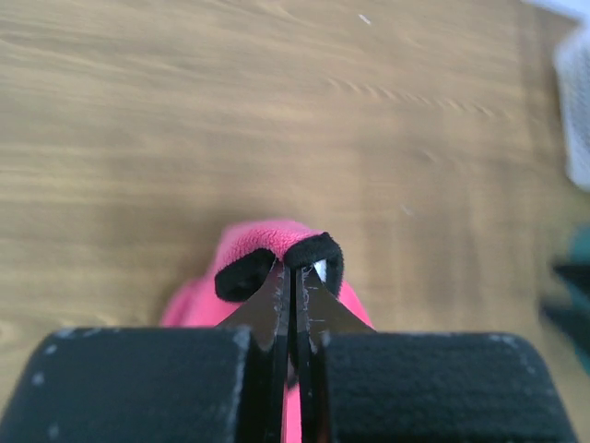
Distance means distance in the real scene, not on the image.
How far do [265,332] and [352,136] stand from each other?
30.9 cm

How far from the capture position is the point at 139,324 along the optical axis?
0.267 meters

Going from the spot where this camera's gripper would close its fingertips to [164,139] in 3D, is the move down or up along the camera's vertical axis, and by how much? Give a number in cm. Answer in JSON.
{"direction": "up", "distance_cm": 8.2}

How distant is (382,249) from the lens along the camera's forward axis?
1.149 feet

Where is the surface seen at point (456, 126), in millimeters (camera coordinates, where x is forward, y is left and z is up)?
(409, -183, 105)

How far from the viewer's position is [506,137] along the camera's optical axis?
43.5 centimetres

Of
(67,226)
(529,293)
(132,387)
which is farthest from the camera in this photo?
(529,293)

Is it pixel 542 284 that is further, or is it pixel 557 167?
pixel 557 167

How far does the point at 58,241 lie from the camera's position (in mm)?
257

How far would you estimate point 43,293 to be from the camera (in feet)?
0.816

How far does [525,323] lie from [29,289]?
0.476 m

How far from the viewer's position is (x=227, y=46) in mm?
326

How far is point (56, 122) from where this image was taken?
0.879 ft

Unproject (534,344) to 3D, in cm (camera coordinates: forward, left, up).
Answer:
(40.1, -26.9, -14.3)

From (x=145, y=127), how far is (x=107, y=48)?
7.1 cm

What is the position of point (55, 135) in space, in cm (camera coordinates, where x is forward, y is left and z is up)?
(26.6, 18.1, 6.2)

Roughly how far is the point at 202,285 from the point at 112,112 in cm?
15.4

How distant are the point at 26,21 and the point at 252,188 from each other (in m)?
0.210

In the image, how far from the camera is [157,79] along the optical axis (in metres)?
0.299

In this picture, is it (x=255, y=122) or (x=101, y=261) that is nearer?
(x=101, y=261)

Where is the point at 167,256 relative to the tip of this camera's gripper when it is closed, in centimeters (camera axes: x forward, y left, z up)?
(13.2, 10.0, -1.2)

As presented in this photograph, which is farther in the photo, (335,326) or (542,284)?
(542,284)

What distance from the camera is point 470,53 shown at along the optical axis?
17.18 inches

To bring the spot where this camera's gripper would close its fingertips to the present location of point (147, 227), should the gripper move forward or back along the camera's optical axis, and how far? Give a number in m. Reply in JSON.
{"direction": "forward", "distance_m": 0.130}

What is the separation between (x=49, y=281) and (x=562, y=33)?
683mm

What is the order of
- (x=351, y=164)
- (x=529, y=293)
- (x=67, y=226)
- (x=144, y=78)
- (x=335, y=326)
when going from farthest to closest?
(x=529, y=293) → (x=351, y=164) → (x=144, y=78) → (x=67, y=226) → (x=335, y=326)

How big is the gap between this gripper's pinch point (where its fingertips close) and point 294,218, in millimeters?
175
